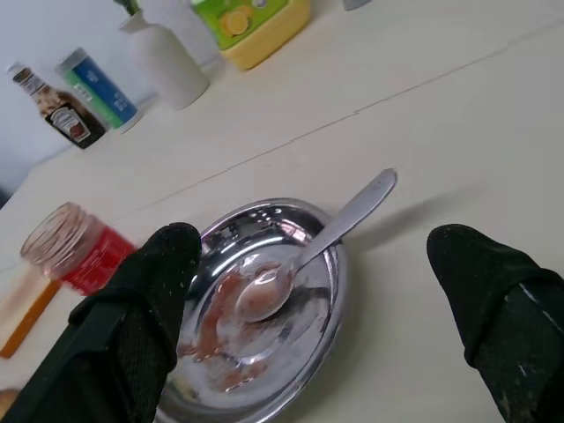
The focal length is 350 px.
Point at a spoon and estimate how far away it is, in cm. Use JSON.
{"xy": [307, 252], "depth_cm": 19.5}
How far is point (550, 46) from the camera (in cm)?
22.9
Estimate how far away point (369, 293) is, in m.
0.18
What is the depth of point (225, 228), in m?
0.25
